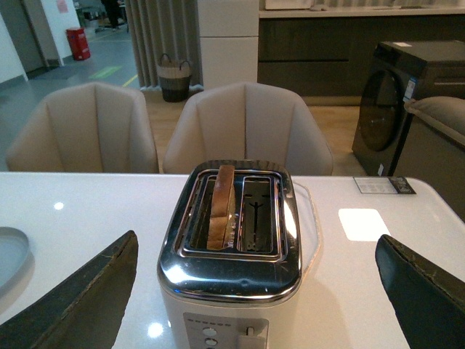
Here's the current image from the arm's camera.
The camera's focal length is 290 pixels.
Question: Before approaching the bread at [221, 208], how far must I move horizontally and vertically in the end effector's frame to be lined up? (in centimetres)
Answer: 2.1 centimetres left, 12.3 centimetres down

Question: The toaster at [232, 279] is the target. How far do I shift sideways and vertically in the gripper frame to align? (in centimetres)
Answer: 0.8 centimetres left, 15.3 centimetres down

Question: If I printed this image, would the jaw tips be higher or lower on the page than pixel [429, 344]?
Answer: higher

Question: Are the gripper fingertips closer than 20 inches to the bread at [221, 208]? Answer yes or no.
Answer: yes

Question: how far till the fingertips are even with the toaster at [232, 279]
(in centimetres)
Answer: ~11.5 centimetres

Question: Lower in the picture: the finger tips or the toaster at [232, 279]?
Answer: the toaster at [232, 279]

